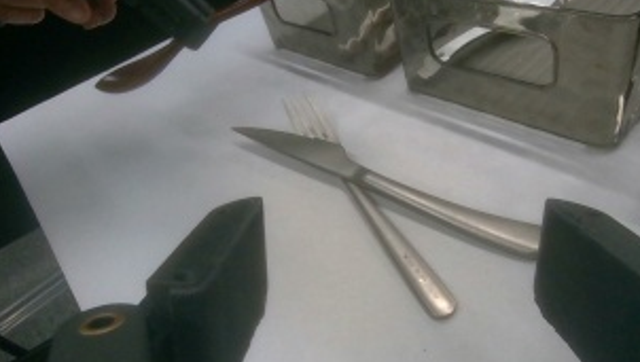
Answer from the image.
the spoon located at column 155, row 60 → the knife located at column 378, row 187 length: 17.7 cm
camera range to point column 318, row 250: 24.6 cm
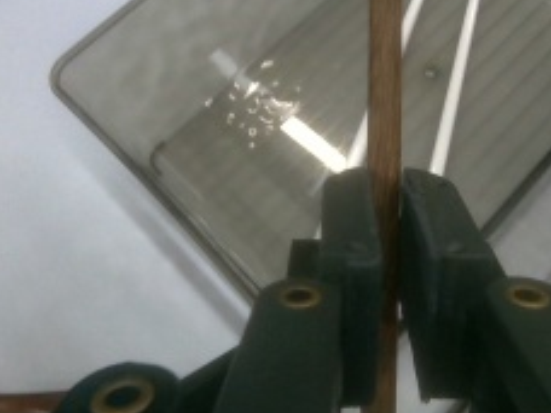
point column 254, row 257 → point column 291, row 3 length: 12.9 cm
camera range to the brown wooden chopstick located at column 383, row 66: 8.4 cm
